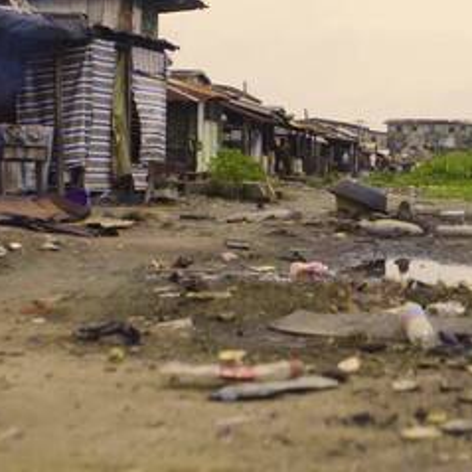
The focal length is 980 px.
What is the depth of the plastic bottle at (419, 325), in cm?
443.0
